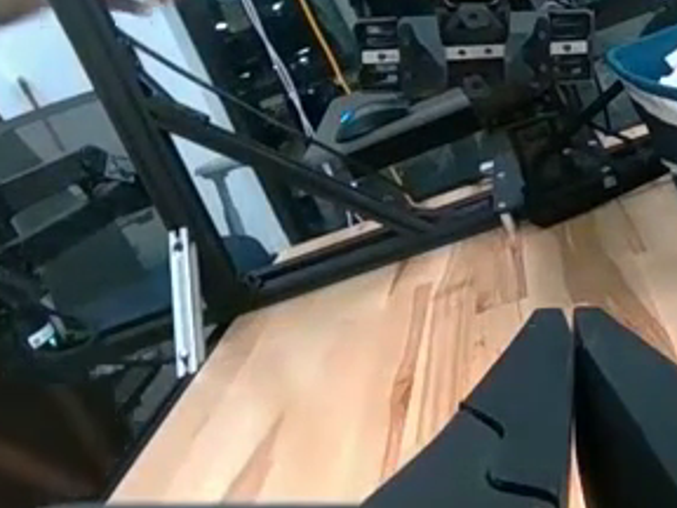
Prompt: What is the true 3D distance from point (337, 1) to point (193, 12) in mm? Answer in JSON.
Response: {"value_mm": 717}

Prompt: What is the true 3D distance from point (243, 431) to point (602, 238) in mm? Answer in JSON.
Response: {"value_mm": 325}

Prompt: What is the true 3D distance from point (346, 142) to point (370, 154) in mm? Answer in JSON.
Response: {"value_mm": 41}

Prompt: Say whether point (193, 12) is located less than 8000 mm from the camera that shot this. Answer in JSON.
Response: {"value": true}

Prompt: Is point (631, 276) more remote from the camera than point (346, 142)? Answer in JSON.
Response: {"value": false}

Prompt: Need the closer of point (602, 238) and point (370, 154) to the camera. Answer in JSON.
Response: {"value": "point (602, 238)"}

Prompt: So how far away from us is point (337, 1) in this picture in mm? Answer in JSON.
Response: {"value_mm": 3886}

